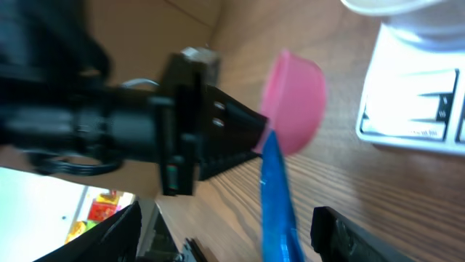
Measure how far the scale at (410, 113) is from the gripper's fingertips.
About 189 mm
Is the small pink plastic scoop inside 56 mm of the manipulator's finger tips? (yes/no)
No
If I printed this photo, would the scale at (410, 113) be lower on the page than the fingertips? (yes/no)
No
